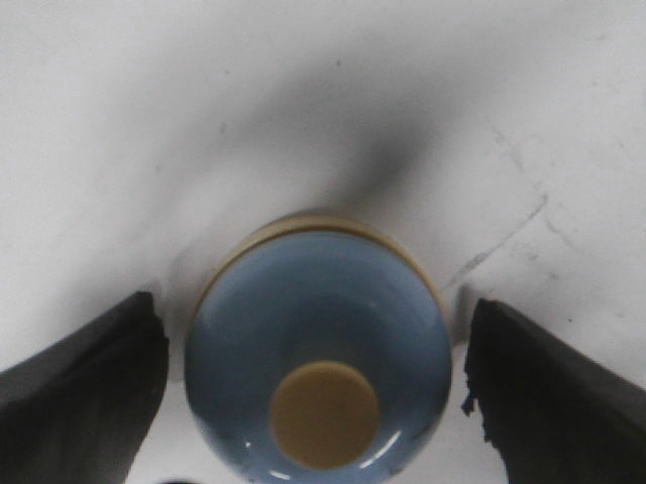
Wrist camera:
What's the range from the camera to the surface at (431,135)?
Looks like 12.8 cm.
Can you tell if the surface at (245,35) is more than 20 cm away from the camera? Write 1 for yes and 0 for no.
0
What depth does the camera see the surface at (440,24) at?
Maybe 12.6 cm.
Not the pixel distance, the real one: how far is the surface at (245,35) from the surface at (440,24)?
~4.9 cm
